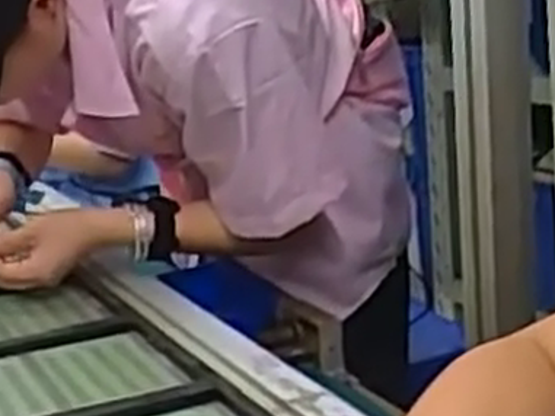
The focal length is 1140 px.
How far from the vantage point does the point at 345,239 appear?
1.207 m

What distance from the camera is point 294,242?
1.195 metres

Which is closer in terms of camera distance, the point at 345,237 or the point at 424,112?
the point at 345,237

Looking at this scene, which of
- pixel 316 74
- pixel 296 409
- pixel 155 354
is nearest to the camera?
pixel 296 409

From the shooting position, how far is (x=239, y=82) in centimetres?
99.8

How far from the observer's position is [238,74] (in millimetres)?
1001

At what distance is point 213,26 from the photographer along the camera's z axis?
0.976 m

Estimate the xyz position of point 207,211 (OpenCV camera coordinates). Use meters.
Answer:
(-0.066, 0.003, 1.082)

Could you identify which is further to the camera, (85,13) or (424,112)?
(424,112)

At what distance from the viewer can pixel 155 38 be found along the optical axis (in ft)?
3.233

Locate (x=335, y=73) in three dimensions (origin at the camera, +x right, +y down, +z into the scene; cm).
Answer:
(6.0, -14.0, 119.8)

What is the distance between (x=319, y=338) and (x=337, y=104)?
254 millimetres

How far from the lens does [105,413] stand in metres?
0.793

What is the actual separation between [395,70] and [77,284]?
1.399 feet

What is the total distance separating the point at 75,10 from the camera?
981mm

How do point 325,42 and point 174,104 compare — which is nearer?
point 174,104

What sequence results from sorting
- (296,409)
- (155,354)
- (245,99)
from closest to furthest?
(296,409) → (155,354) → (245,99)

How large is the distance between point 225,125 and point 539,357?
1.373 ft

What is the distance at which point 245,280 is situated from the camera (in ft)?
4.108

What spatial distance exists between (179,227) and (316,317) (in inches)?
6.38

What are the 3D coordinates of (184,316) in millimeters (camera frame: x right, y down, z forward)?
(-77, 90, 946)

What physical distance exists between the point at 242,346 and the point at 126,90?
0.878 feet

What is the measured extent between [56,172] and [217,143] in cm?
90.3
